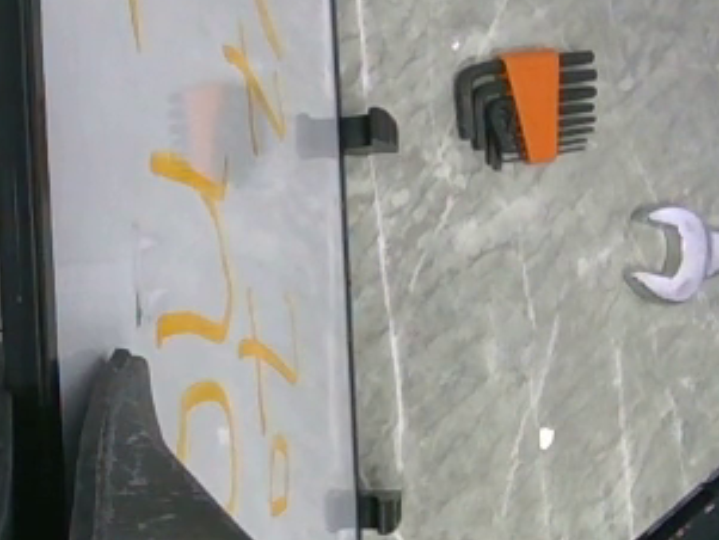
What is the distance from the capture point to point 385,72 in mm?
452

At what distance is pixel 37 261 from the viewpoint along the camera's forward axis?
0.118 m

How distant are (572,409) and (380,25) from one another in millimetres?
199

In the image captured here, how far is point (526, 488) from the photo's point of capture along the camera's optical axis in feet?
1.631

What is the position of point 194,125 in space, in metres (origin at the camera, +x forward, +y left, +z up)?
(0.185, 0.030, 0.026)

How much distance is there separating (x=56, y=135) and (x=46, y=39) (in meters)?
0.012

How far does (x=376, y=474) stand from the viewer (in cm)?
45.0

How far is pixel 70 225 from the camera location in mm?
127

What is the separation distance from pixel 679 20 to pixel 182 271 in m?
0.437

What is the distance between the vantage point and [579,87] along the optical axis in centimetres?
50.6

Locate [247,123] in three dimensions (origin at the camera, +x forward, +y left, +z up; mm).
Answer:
(223, 25, 32)

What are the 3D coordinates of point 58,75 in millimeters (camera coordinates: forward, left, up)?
(126, 38, 25)

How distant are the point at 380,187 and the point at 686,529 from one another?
239 millimetres

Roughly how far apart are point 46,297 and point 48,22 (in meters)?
0.035

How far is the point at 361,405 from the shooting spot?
1.462ft

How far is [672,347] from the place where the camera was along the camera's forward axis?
0.549 meters

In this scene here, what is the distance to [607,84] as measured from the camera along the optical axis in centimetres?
52.5
